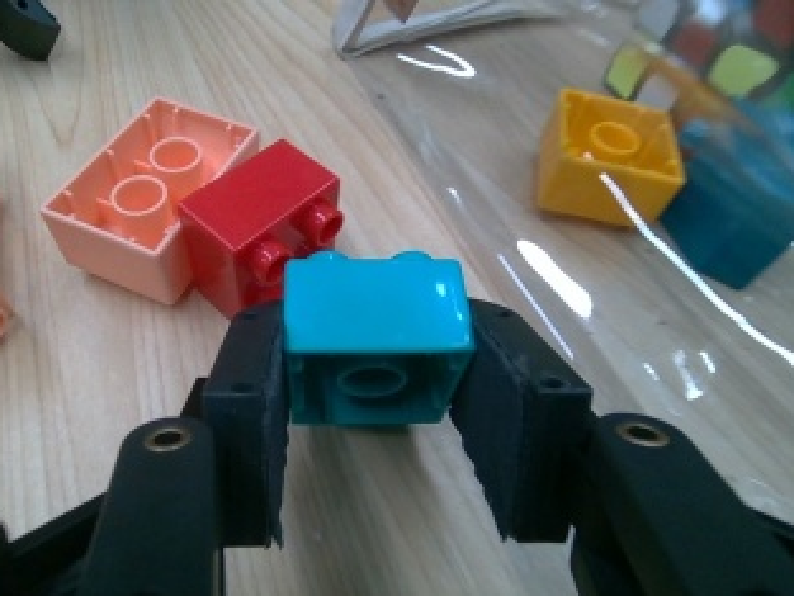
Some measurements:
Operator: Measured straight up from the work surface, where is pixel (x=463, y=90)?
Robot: roughly 0.000 m
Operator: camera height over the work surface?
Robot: roughly 0.117 m
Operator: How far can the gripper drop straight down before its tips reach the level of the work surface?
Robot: roughly 0.021 m
